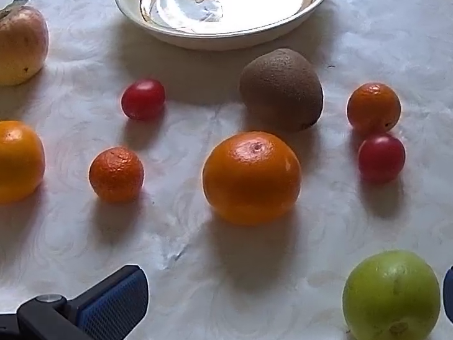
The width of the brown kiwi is 0.052 m.
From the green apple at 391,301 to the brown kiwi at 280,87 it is 0.155 m.
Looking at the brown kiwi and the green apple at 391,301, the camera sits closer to the green apple.
